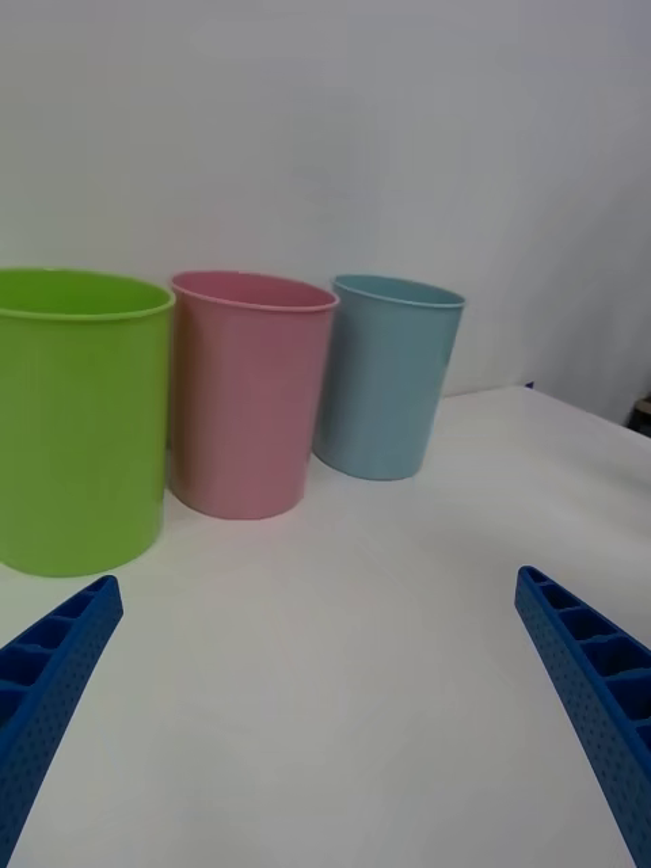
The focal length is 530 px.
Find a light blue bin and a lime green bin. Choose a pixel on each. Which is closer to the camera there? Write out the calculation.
Light blue bin: pixel (388, 380), depth ≈ 58.0 cm
Lime green bin: pixel (76, 422), depth ≈ 37.4 cm
Comparison: 37.4 < 58.0
Closer: lime green bin
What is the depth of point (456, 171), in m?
0.717
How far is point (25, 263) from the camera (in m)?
0.465
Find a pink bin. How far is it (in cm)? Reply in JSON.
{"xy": [246, 399], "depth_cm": 46.7}
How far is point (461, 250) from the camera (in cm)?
79.4
